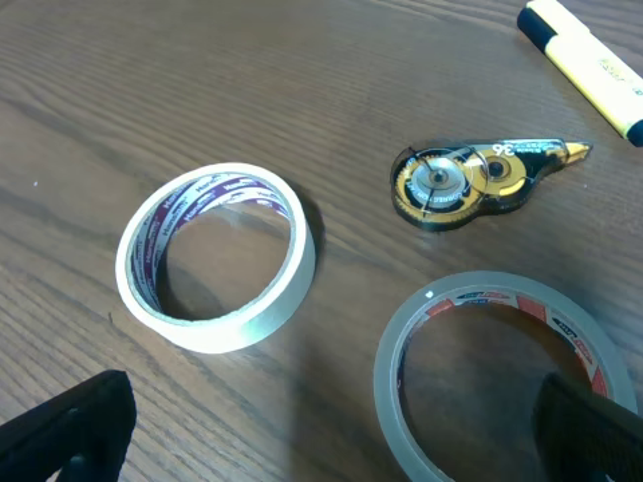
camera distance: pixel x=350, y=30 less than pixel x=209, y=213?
Nope.
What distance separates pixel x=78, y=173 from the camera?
10.7 inches, roughly.
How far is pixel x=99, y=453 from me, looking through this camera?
3.3 inches or so.
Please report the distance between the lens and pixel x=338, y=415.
Close to 6.9 inches.
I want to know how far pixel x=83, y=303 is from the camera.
Maybe 8.8 inches.
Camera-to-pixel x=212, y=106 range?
Its depth is about 11.1 inches.
